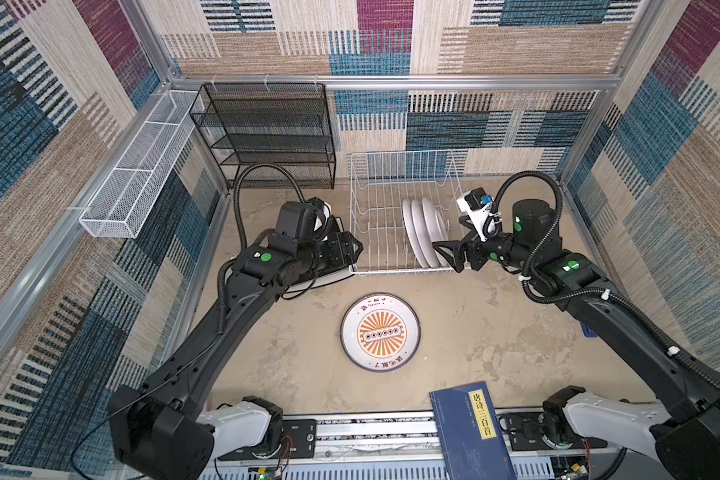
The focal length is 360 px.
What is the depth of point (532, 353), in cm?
86.2
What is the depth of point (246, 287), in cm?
50.1
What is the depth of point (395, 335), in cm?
88.3
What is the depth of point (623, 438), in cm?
53.7
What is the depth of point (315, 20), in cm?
84.6
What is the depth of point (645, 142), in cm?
88.1
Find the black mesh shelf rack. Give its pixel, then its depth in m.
(261, 135), 1.117 m
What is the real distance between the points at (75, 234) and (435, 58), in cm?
87.4
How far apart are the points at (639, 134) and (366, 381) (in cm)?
90.9
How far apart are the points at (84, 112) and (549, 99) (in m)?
1.130
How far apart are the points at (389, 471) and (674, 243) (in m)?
0.799
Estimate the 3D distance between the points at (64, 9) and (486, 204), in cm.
84.0
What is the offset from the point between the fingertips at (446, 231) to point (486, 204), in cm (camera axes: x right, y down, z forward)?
5.0, -5.5, -11.5
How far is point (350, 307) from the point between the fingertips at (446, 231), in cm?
34.7
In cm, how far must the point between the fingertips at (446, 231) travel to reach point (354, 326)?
35.2
